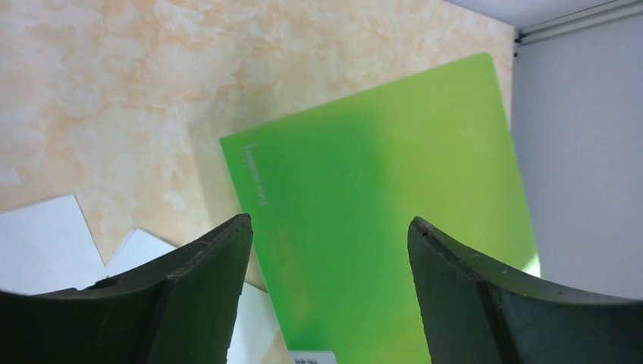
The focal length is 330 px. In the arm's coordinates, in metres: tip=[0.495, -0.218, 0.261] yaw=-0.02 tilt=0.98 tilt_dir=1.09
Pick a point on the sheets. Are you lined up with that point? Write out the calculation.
Sheets: at (45, 242)
Where the gripper would land if it went straight down: (201, 194)
Gap right in the picture ≈ -0.129 m
Gap up in the picture ≈ -0.038 m
Picture right, in the arm's axes = (cos(yaw), sin(yaw)) = (cos(-0.02), sin(-0.02)) = (1.000, -0.020)
Picture up, in the arm's axes = (-sin(yaw), cos(yaw)) = (0.020, 1.000)
Move = gap right × picture right + gap up × picture up = -0.129 × (1.000, -0.020) + (-0.038) × (0.020, 1.000) = (-0.130, -0.035) m
Goal = tip + move = (0.495, -0.218) + (-0.130, -0.035) = (0.365, -0.253) m
Length of the move = √((-0.130)² + (-0.035)²) = 0.135 m
Lined up (within 0.02 m)? 0.135 ≥ 0.02, so no
